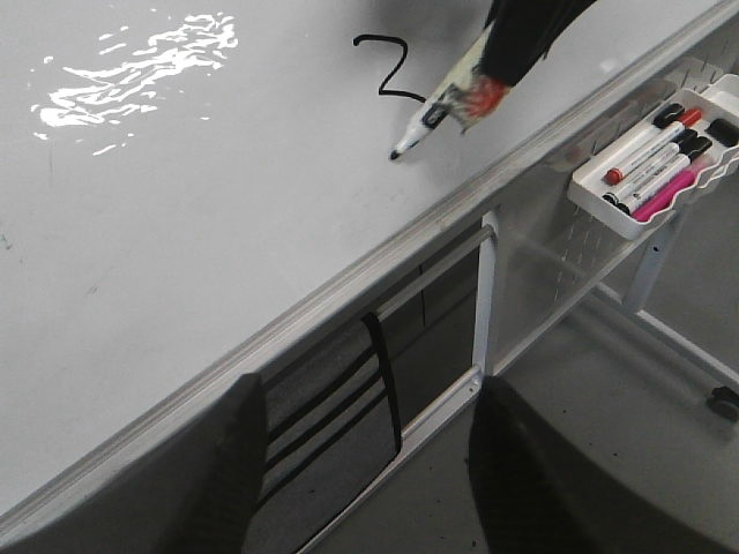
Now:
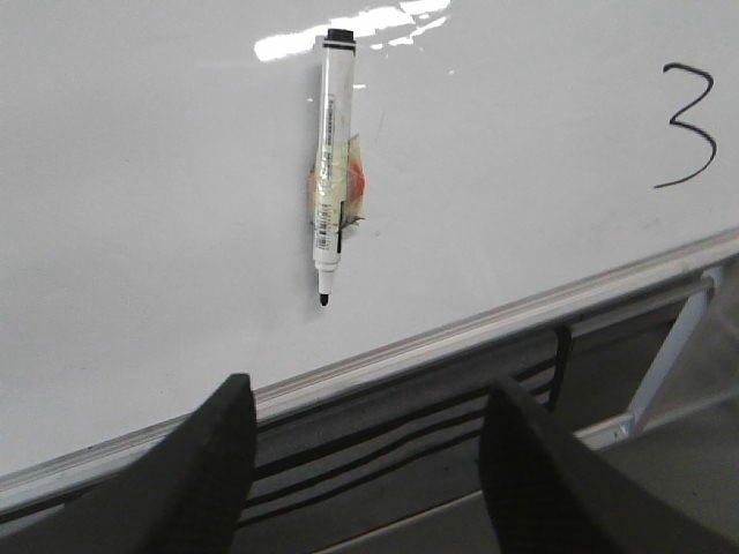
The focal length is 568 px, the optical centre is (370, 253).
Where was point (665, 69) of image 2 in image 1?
[356, 43]
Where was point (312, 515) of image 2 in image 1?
out of view
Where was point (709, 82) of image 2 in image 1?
[403, 46]
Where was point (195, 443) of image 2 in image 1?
on the gripper
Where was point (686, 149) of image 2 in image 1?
[404, 114]
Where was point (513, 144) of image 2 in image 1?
[225, 153]
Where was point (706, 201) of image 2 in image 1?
[440, 159]
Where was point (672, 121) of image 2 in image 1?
[381, 91]
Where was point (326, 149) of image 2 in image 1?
out of view
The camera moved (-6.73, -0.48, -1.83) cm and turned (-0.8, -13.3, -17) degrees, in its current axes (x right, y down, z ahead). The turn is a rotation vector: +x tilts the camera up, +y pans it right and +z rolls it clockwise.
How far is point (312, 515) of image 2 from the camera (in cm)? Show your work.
Same point in image 1: out of view, so can't triangulate
Depth by eye: about 53.8 cm
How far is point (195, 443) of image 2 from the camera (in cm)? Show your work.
Same point in image 1: it moves with the camera, so can't triangulate
Depth by eye: about 8.3 cm
